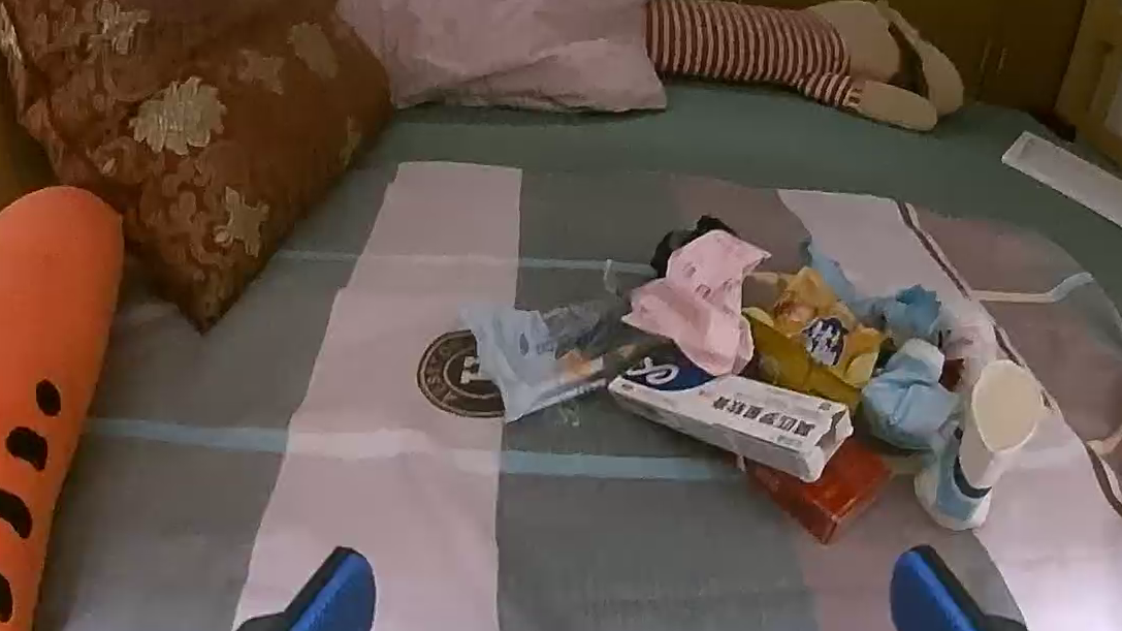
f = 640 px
> Suppose you stand behind the camera facing the same way. Which shoulder, left or right, is the yellow snack wrapper closer to?
Right
> If you traced a finger across the picture starting from its right side, would it hit the yellow snack wrapper after the paper cup?
Yes
> Which direction, left or right, would a camera pan that heads toward the paper cup?
Right
